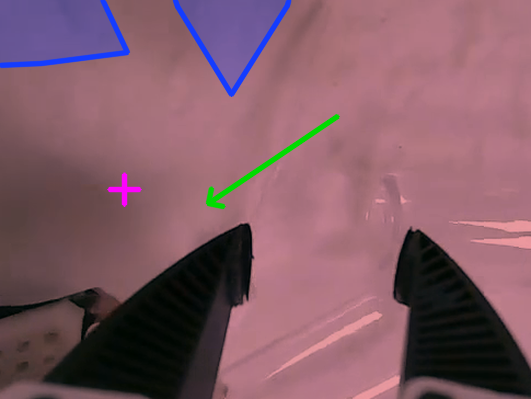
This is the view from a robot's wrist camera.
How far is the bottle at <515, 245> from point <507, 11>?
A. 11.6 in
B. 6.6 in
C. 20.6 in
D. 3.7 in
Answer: D. 3.7 in
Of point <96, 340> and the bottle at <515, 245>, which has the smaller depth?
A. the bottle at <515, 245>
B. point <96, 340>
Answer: B. point <96, 340>
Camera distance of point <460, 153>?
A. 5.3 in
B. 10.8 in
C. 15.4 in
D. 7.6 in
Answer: D. 7.6 in
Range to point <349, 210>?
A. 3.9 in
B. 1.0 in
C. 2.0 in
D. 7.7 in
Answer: D. 7.7 in
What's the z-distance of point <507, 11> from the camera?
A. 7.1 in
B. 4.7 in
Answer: A. 7.1 in
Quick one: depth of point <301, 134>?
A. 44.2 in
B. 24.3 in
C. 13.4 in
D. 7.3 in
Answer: D. 7.3 in
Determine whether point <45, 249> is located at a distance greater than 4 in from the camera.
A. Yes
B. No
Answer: A. Yes
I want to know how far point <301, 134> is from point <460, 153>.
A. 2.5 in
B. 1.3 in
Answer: A. 2.5 in
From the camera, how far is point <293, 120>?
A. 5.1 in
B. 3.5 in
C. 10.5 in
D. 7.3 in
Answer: D. 7.3 in
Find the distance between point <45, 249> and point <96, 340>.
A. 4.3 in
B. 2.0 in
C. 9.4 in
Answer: A. 4.3 in
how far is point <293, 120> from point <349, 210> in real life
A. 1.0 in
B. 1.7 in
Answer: B. 1.7 in
